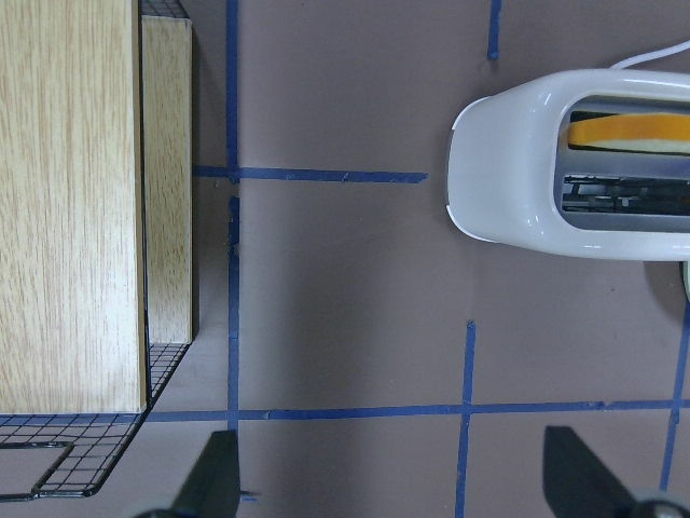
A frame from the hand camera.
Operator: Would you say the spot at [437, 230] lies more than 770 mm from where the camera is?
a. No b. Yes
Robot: a
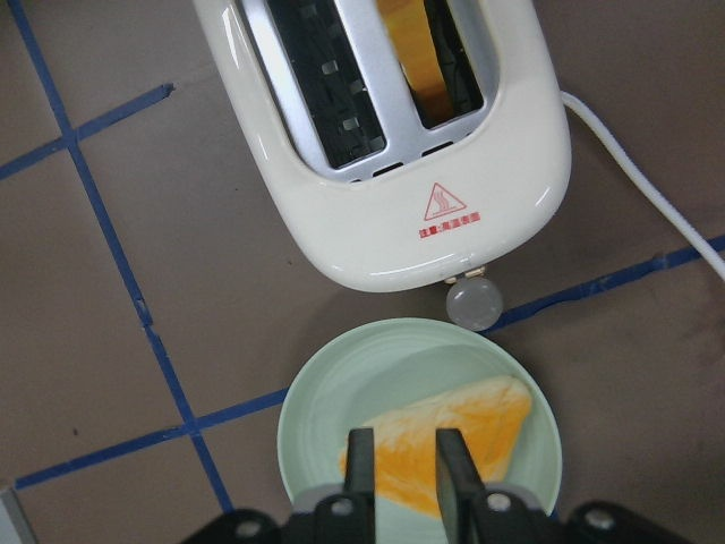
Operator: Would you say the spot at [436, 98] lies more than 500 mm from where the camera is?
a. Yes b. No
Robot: b
